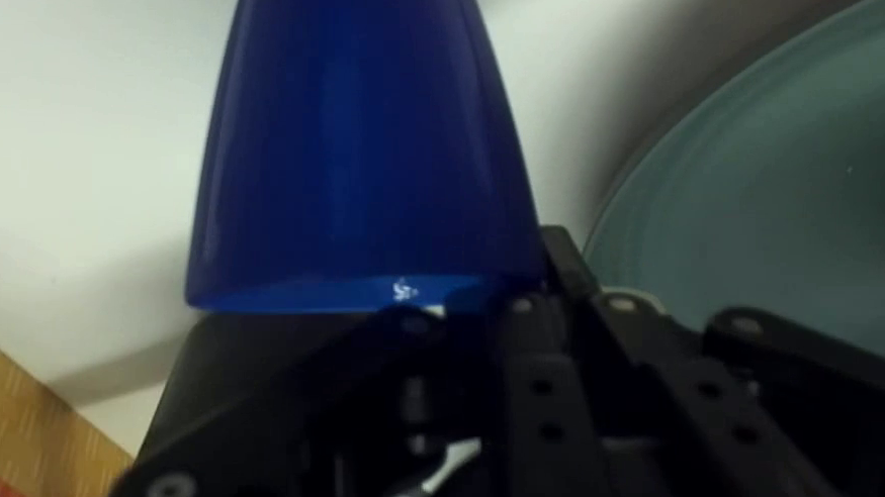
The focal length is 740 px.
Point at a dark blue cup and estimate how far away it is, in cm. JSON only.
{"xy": [362, 118], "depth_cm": 13.7}
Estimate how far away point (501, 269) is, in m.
0.131
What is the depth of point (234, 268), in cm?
13.1
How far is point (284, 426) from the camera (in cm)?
9.7
